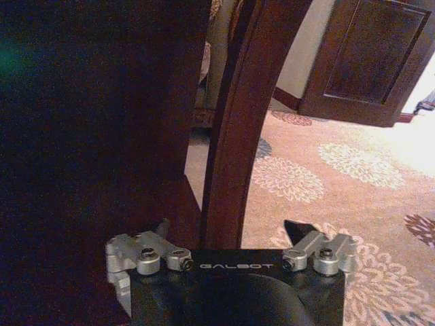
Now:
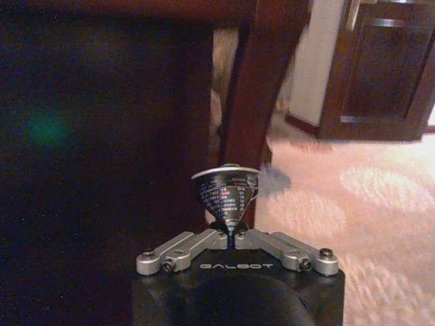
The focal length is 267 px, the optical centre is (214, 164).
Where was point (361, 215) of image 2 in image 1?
[338, 187]
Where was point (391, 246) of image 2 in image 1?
[365, 217]
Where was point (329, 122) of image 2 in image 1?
[313, 97]
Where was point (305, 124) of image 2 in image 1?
[289, 96]
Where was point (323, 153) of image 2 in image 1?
[304, 126]
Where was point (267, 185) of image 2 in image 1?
hidden
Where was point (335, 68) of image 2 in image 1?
[326, 41]
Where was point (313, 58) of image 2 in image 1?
[305, 29]
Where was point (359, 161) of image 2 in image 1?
[338, 138]
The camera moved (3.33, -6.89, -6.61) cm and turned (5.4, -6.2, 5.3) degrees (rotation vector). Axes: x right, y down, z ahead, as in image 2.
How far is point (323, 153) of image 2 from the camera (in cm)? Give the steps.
Same point in image 1: (304, 126)
Lens distortion: small
Without the rotation = (304, 126) rotated by (-5.4, 6.2, -5.3) degrees = (333, 141)
Disparity in y = 141 − 153 = -12 px
Pixels from centre = 141 − 164 = -23 px
Depth = (focal length × move down − pixels from centre × move ahead) / disparity = (267 × (-6.89) − (-23) × (-6.61)) / (-12) = (-1839.63 − 152.03) / (-12) = -1991.66 / (-12) = 166.0 cm
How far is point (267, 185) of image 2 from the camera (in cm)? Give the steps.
Same point in image 1: hidden, so can't triangulate
Depth by eye ≈ 127.3 cm
